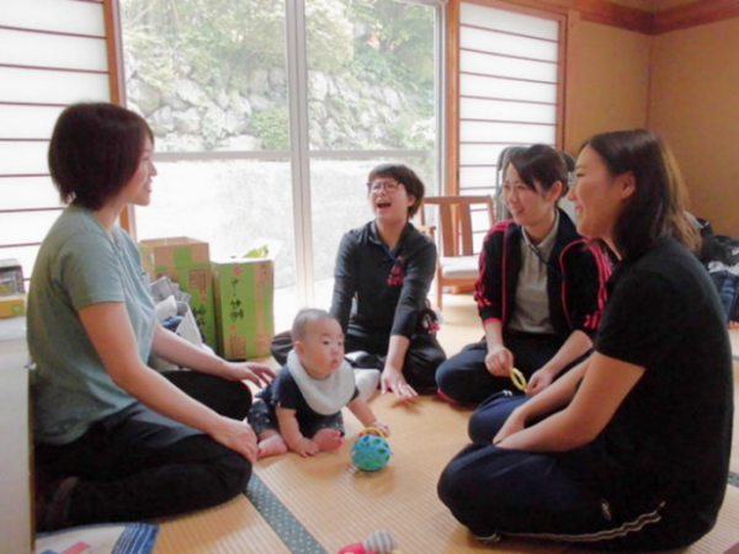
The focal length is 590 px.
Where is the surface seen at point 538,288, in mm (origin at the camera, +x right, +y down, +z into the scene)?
(605, 42, 2100)

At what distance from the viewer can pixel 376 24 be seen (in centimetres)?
377

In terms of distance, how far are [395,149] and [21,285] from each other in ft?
7.85

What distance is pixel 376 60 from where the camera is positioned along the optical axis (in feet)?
12.6

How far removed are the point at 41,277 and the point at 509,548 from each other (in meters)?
1.26

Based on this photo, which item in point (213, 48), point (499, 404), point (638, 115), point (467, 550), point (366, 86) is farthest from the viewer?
point (638, 115)

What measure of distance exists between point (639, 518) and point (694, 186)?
461 cm

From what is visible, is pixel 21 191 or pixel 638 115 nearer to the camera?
pixel 21 191

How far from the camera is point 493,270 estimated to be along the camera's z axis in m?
2.17

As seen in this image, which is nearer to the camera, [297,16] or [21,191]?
[21,191]

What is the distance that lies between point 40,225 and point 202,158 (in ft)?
2.89

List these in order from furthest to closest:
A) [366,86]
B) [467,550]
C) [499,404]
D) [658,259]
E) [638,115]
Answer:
[638,115] > [366,86] > [499,404] > [467,550] > [658,259]

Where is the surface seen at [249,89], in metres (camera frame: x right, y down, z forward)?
(-0.69, -1.07, 3.35)

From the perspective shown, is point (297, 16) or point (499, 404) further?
point (297, 16)

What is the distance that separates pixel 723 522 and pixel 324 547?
988mm

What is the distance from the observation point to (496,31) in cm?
420

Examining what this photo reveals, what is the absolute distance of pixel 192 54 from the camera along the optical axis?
3.16 metres

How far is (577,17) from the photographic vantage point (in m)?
4.52

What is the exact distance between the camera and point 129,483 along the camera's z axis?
1444mm

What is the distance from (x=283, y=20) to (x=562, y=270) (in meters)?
2.28

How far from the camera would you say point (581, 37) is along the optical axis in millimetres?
4645

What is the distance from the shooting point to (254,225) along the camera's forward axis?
141 inches

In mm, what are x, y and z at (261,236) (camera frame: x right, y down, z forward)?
(-662, -246, 3607)
